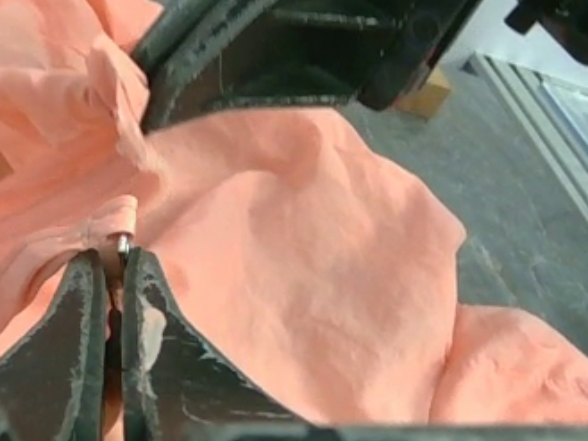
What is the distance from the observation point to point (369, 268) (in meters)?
0.41

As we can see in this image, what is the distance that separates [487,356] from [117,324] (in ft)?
1.02

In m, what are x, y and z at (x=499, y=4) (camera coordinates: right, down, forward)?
(0.182, -0.199, 0.746)

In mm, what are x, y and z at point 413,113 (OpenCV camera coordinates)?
(87, -83, 619)

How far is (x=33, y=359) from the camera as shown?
0.09 meters

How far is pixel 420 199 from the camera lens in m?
0.45

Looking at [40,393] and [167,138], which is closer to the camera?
[40,393]

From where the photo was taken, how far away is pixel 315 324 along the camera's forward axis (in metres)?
0.38

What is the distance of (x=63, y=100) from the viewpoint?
0.17 m

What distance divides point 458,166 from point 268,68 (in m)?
0.41

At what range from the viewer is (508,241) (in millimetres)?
545

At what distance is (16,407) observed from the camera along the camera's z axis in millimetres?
74

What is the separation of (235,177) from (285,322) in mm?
93

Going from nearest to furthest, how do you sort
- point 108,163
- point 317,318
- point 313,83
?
1. point 108,163
2. point 313,83
3. point 317,318

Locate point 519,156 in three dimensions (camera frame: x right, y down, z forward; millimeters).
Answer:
(169, -52, 649)

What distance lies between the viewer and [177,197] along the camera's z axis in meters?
0.40

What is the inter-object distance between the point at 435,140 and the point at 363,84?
1.293 ft

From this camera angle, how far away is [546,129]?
71.2 centimetres

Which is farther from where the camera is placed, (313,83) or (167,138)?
(167,138)

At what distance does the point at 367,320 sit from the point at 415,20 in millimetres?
207

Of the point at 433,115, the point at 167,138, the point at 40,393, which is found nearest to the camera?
the point at 40,393

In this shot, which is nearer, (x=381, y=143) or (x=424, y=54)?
(x=424, y=54)

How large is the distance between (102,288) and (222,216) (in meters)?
0.28
